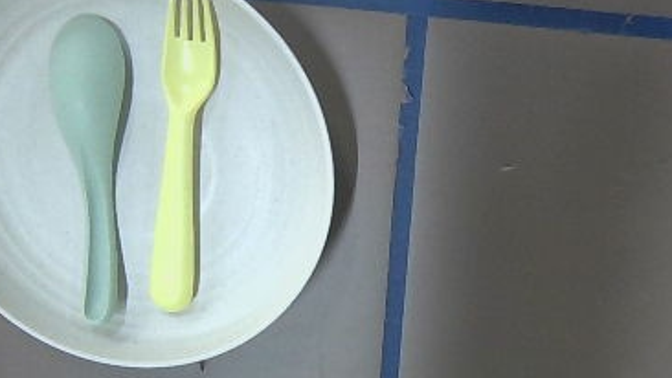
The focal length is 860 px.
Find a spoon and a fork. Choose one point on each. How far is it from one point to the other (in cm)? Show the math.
Spoon: pixel (87, 61), depth ≈ 41.3 cm
Fork: pixel (188, 43), depth ≈ 40.3 cm
Offset across the image ≈ 5.2 cm
Depth offset = 41.3 − 40.3 = 1.0 cm
Total distance = √(offset across the image² + depth offset²) = √(5.2² + 1.0²) = 5.3 cm
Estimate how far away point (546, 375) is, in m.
0.47
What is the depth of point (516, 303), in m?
0.45
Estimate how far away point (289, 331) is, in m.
0.46
